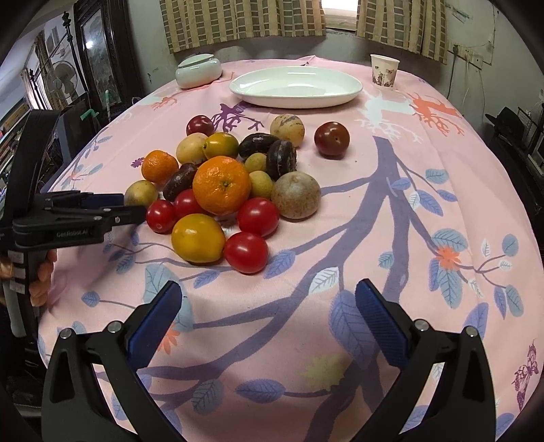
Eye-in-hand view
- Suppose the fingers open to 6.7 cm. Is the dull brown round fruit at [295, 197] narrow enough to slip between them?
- Yes
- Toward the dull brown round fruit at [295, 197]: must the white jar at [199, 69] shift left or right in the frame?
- Right
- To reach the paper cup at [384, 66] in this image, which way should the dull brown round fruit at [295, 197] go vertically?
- Up
